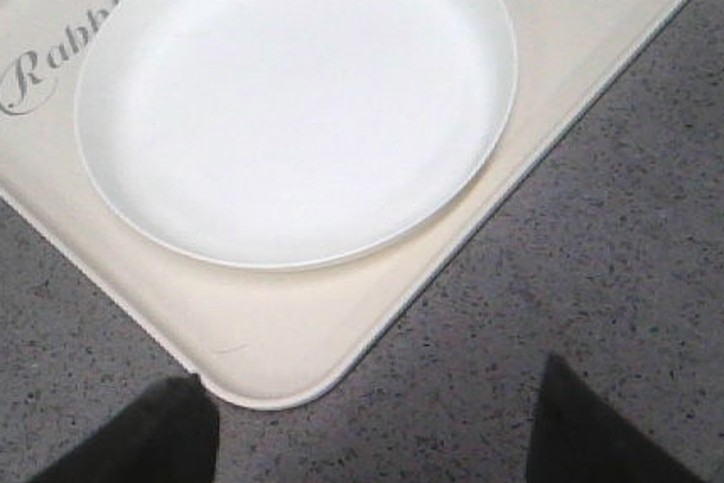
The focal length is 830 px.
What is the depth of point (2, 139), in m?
0.370
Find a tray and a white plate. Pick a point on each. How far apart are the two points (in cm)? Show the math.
Tray: at (267, 336), depth ≈ 30.9 cm
White plate: at (297, 90), depth ≈ 36.0 cm
Gap across the image ≈ 10.2 cm
Depth gap = 36.0 - 30.9 = 5.1 cm
Straight-line distance = sqrt(gap across the image^2 + depth gap^2) = sqrt(10.2^2 + 5.1^2) = 11.4 cm
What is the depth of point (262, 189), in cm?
33.7
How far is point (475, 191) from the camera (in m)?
0.326
